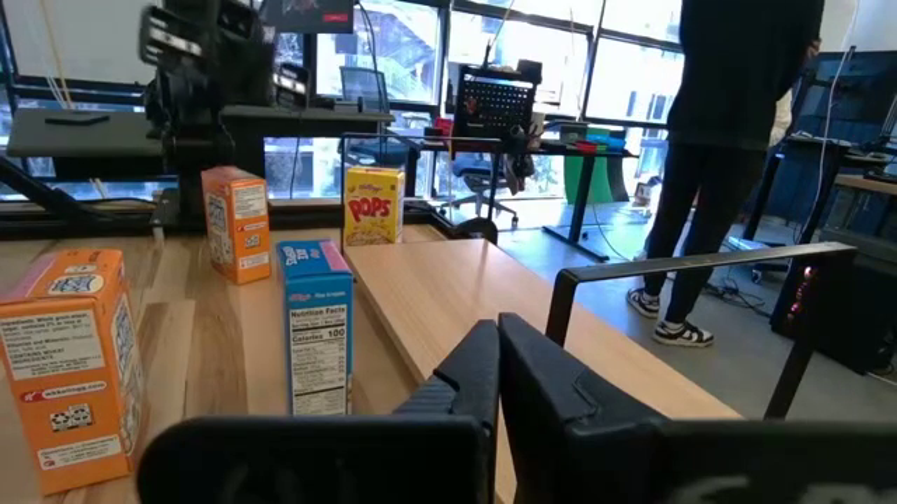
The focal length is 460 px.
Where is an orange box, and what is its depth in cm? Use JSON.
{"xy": [234, 191], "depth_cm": 49.2}
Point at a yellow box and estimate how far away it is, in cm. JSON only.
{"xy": [374, 184], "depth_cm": 56.2}
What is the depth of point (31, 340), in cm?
22.7
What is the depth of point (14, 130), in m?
0.933
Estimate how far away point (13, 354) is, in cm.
22.5
